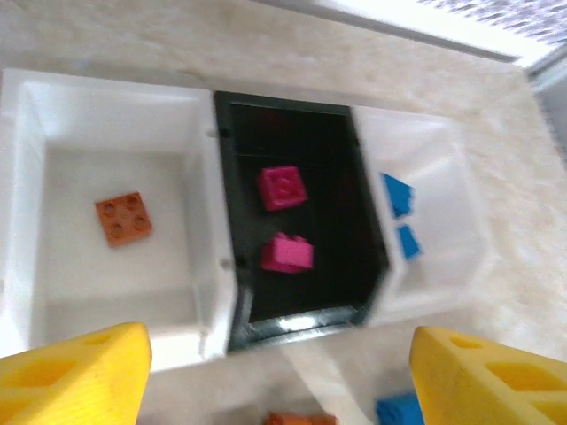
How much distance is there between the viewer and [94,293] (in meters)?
0.246

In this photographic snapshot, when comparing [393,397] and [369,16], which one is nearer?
[393,397]

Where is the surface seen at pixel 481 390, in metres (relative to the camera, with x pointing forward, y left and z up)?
(0.063, -0.037, -0.032)

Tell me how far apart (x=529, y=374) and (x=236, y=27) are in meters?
0.400

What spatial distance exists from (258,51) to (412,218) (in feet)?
0.817

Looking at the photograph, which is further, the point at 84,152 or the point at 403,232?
the point at 403,232

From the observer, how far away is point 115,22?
32.2 centimetres

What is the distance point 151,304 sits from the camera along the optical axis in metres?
0.259

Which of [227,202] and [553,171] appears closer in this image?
[227,202]

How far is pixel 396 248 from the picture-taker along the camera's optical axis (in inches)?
10.43

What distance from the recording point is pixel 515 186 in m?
0.490

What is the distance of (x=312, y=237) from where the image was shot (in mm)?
328

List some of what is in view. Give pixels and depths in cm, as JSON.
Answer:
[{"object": "black bin", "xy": [341, 220], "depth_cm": 29.7}]

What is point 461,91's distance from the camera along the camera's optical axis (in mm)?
511

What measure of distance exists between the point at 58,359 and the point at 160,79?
302 mm

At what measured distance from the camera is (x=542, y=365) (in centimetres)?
6.9

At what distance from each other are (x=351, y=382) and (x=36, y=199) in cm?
27.9

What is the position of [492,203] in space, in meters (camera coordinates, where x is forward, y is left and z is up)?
(0.457, -0.284, 0.016)
